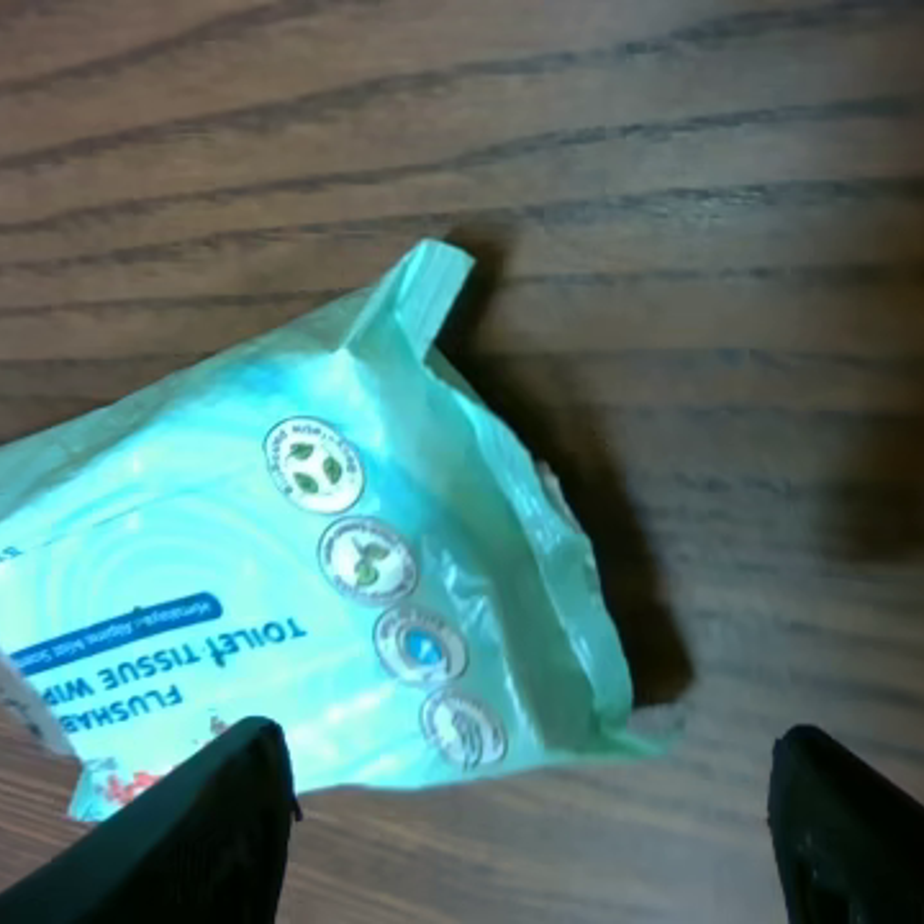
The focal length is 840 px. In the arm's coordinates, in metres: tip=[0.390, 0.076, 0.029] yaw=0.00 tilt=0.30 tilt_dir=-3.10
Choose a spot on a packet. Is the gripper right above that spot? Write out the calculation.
Packet: pixel (265, 591)
Where the gripper would land: (589, 636)
Gap right in the image ≈ -0.044 m
Gap up in the image ≈ 0.006 m
Image right, in the arm's axes = (cos(yaw), sin(yaw)) = (cos(0.00), sin(0.00)) = (1.000, 0.000)
Image up, in the arm's axes = (-sin(yaw), cos(yaw)) = (0.000, 1.000)
Move = gap right × image right + gap up × image up = -0.044 × (1.000, 0.000) + 0.006 × (0.000, 1.000) = (-0.044, 0.006) m
New position = tip + move = (0.390, 0.076) + (-0.044, 0.006) = (0.346, 0.082) m
Distance to move = √((-0.044)² + 0.006²) = 0.044 m
Lined up (within 0.02 m)? 0.044 ≥ 0.02, so no
